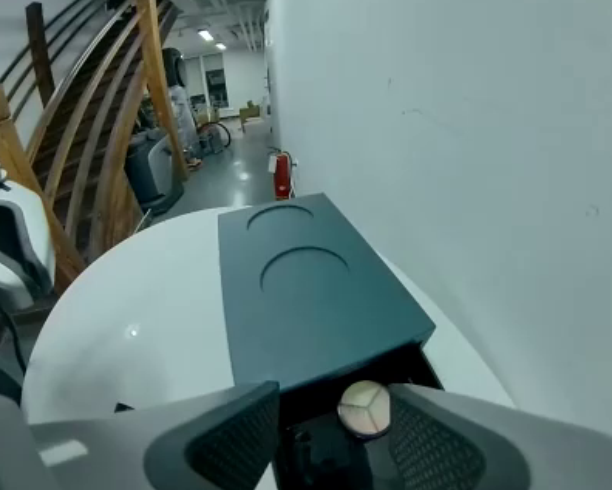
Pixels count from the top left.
(1) how far between the surface at (181, 91) and the round beige compact at pixel (367, 411)
Answer in m.
Solution: About 3.63m, straight-line.
(2) how far away is the round beige compact at pixel (367, 411) from the camera in this shot
Answer in m.
Solution: I'd say 0.15m.
(3) Give the depth of the surface at (244, 82) relative to the camera. Answer in m.
Solution: I'd say 4.73m.
(4) Please determine how far apart the surface at (212, 139) and the surface at (244, 82) are. Answer in m.
Solution: 2.36m
(5) How much distance separates the camera from the surface at (212, 139)? Answer in m.
Solution: It's roughly 3.46m from the lens.
(6) Quick one: depth of the surface at (181, 91)? Answer in m.
Solution: Depth: 2.60m.
(7) Tell me the distance from the viewpoint to the surface at (150, 286). Answer in m.
Solution: That's 0.31m.
